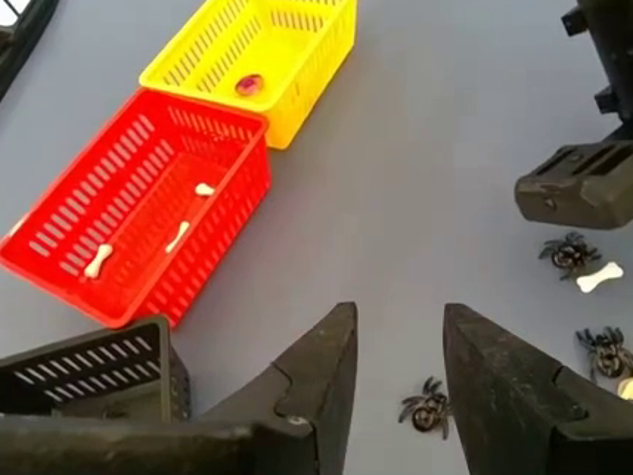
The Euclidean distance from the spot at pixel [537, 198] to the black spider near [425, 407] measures 12.1 centimeters.
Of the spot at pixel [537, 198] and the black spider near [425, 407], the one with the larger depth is the black spider near [425, 407].
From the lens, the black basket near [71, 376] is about 26.9 centimeters away.
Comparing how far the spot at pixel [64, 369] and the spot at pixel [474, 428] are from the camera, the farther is the spot at pixel [64, 369].
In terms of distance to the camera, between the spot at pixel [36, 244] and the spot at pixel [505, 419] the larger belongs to the spot at pixel [36, 244].
